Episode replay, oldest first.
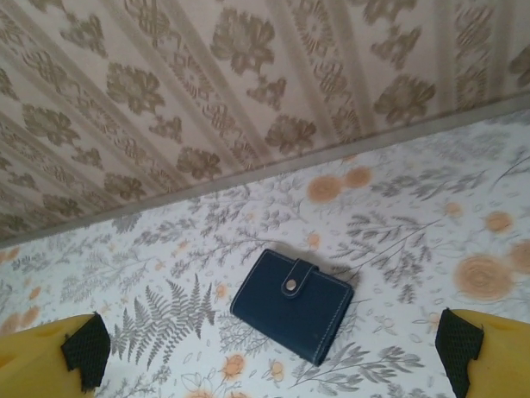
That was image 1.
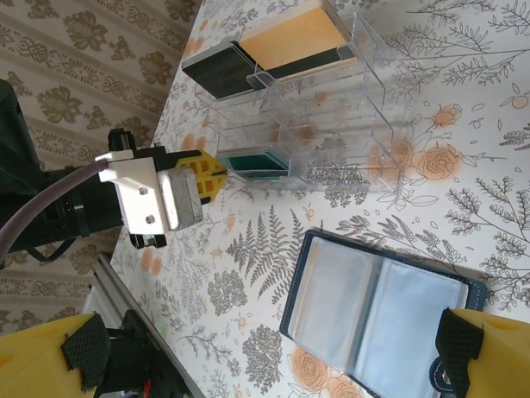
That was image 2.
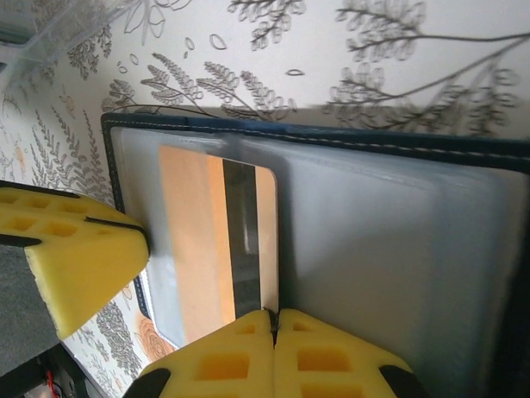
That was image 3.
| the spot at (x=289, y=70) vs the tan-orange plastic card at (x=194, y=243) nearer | The spot at (x=289, y=70). |
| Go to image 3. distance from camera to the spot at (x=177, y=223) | 11.5 centimetres. |
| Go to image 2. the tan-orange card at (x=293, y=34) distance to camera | 24.5 centimetres. |
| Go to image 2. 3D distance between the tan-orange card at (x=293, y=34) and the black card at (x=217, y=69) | 10.0 centimetres. |
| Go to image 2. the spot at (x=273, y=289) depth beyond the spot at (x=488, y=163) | 11.6 centimetres. |
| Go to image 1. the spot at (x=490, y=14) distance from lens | 30.4 centimetres. |
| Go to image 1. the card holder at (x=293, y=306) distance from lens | 31.1 centimetres. |
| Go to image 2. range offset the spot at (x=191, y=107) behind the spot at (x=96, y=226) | 30.1 centimetres. |
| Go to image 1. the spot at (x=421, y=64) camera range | 34.6 centimetres. |
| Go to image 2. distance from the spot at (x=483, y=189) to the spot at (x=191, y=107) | 46.7 centimetres. |
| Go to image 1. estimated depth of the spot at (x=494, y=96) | 37.3 centimetres. |
